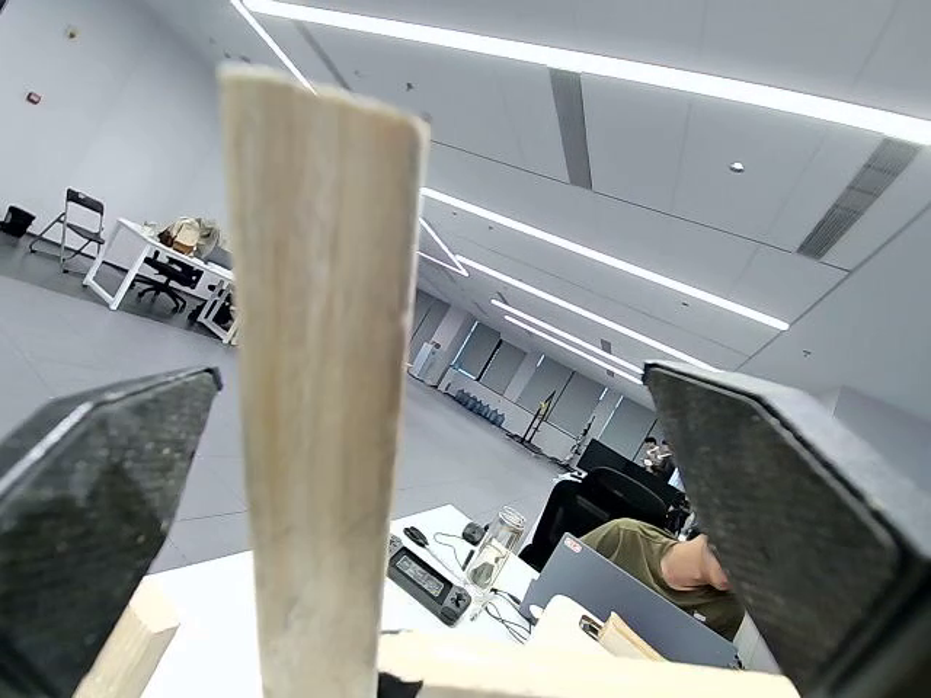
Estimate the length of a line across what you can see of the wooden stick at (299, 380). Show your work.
Physical size ≈ 2.5 cm
Endpoints: (240, 384), (404, 373)
Apparent size = sqrt((404 - 240)^2 + (384 - 373)^2) = 164 px
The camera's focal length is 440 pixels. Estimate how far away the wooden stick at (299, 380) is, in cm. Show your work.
Distance = focal length * physical size / apparent size = 440 * 2.5 / 164 = 6.7 cm
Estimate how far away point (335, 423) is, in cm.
6.9
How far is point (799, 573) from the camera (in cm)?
6.5
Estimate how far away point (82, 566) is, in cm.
6.6
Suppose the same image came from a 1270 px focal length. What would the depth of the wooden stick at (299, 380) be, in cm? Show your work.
Distance = focal length * physical size / apparent size = 1270 * 2.5 / 164 = 19.4 cm
